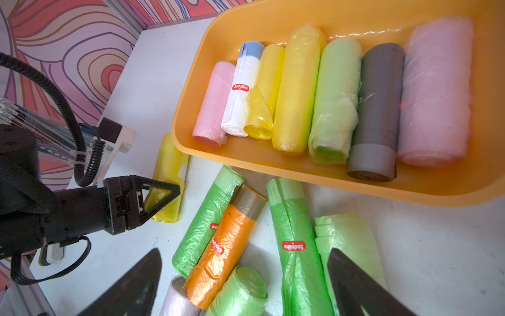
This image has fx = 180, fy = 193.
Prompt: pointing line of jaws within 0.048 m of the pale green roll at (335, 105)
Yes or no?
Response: no

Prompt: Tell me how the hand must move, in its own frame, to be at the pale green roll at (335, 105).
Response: 0.102 m to the right, then 0.048 m up, then 0.141 m forward

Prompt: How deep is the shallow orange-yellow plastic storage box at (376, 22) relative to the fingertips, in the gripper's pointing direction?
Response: 0.238 m

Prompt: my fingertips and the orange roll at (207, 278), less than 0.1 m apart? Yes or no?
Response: no

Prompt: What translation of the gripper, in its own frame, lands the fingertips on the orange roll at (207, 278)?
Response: 0.046 m to the left, then 0.137 m down, then 0.073 m forward

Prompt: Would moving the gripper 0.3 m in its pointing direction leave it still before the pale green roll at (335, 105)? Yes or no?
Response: no

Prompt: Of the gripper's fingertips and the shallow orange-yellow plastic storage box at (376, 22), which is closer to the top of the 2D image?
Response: the shallow orange-yellow plastic storage box at (376, 22)

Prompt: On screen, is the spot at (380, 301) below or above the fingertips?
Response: below

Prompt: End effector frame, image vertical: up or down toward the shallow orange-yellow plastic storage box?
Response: up

